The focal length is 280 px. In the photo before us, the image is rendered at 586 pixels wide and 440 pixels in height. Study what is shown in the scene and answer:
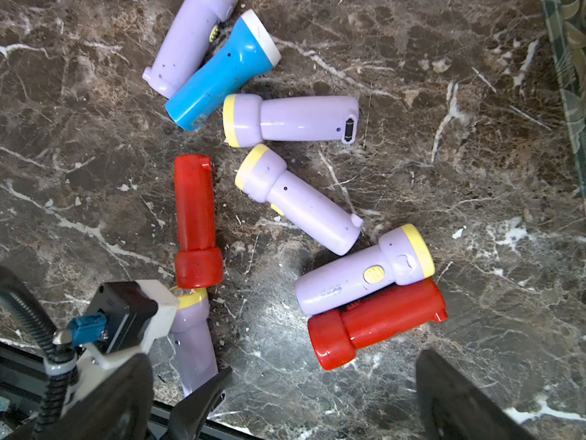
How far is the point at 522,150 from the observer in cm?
25.8

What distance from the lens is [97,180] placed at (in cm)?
31.0

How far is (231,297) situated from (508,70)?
0.335m

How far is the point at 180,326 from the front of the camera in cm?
26.8

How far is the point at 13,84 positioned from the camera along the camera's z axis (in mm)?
312

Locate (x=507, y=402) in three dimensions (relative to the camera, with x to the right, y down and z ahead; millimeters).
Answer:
(203, 161, 280)

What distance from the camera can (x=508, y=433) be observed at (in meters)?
0.064

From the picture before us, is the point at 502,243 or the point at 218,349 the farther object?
the point at 218,349

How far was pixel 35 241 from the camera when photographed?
0.327 metres

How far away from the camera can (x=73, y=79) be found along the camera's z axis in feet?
0.993

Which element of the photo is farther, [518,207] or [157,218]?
[157,218]

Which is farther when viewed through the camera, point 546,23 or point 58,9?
point 58,9

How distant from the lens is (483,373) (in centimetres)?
28.0

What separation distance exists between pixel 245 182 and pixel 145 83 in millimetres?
167

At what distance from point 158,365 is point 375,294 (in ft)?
0.839

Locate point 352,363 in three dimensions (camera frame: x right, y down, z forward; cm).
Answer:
(6.0, 13.6, 29.5)

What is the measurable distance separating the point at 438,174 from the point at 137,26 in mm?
344

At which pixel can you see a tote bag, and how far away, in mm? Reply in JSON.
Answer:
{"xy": [580, 147], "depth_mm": 250}
